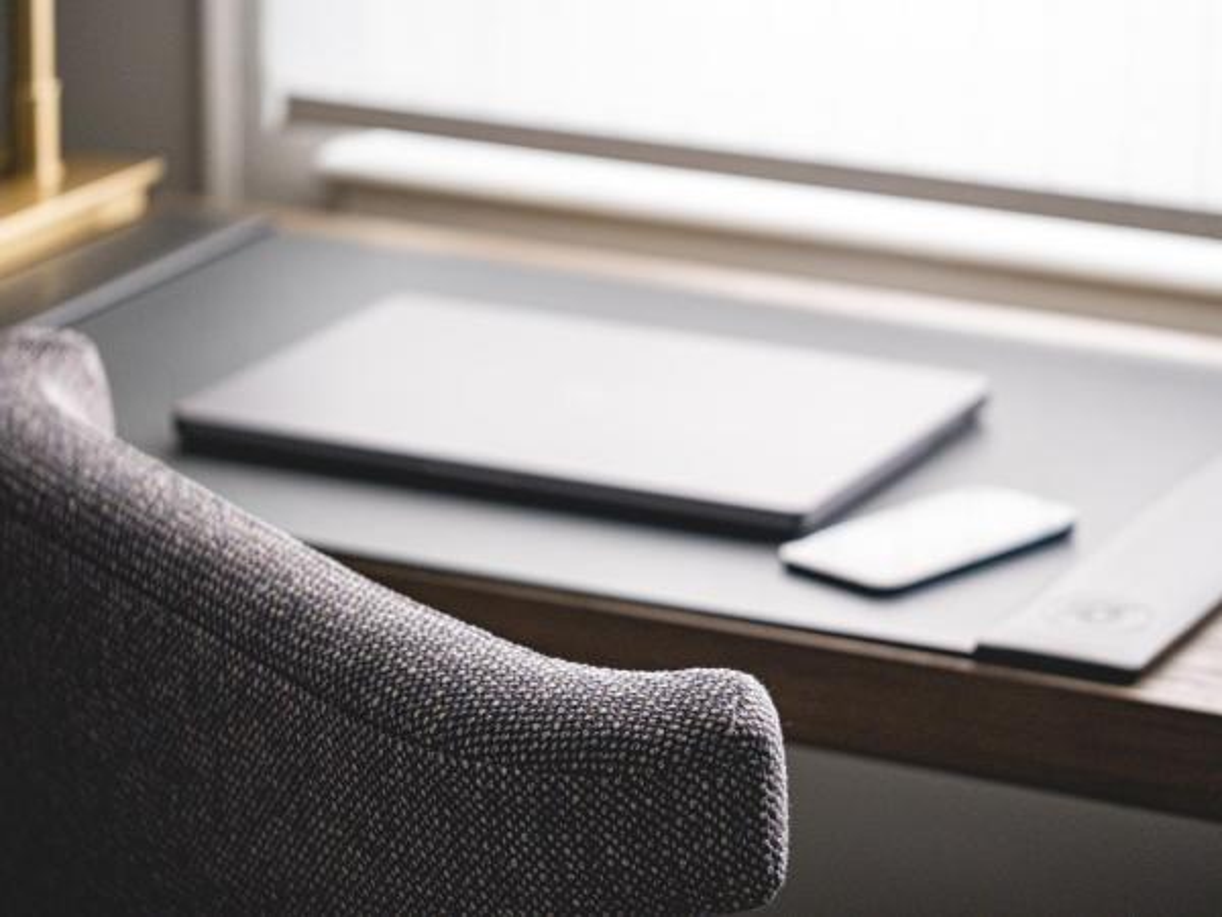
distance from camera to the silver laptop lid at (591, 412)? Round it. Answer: 2.00 m
